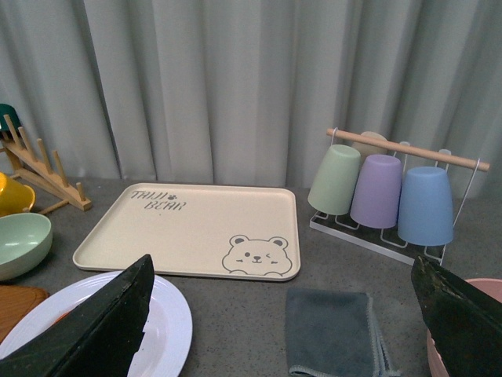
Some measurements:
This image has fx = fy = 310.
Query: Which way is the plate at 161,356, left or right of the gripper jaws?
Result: Left.
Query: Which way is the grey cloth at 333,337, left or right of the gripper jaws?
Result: Right.
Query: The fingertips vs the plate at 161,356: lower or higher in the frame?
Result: Higher.
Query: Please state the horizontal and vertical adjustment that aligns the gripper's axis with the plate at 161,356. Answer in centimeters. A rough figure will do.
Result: Left 11cm and down 28cm.
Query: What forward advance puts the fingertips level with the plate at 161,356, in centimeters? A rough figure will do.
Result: Approx. 14cm.
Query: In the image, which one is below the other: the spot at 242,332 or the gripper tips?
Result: The spot at 242,332.
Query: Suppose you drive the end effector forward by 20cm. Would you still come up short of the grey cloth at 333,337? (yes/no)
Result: No.
